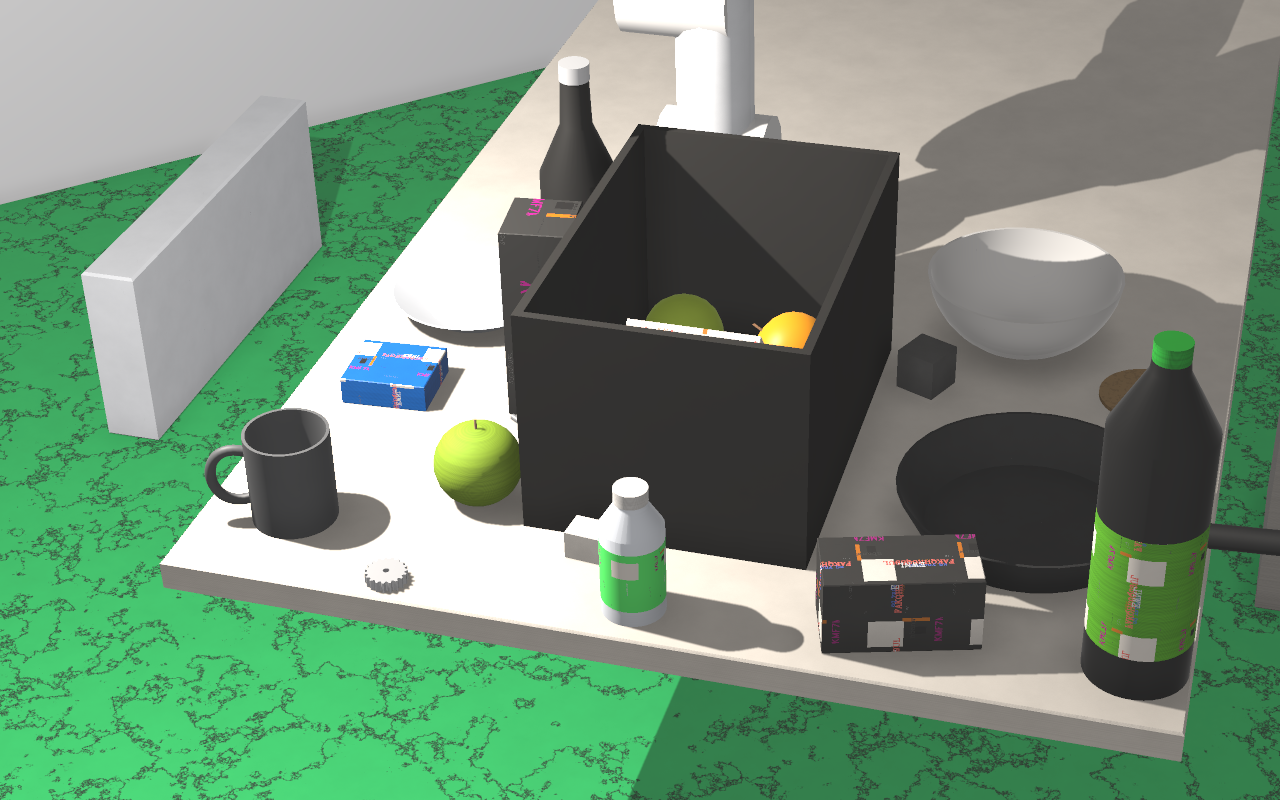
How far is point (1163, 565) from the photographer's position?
1.753 m

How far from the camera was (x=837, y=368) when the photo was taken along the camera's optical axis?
1.997m

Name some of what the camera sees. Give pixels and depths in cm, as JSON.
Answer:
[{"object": "bottle", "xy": [632, 556], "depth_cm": 188.1}, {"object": "block", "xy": [582, 540], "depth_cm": 198.7}]

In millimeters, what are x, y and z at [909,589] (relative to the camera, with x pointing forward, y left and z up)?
(1850, -219, -154)

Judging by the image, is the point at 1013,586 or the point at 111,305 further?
the point at 111,305

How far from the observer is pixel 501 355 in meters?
2.295

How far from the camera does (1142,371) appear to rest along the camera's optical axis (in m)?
2.234

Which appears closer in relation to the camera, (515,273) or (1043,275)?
(515,273)

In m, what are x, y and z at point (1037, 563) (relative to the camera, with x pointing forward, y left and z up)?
(1.976, -0.345, -0.142)

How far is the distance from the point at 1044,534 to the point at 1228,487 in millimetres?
1485

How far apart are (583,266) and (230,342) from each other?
5.905ft

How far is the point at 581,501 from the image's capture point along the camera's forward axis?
2.013 metres

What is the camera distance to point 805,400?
6.194ft

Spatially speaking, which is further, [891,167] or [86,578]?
[86,578]

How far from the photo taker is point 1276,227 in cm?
407.5

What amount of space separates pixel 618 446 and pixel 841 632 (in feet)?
0.844

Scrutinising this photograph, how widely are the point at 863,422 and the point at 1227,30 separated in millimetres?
1050

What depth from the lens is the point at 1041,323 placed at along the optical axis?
218.1cm
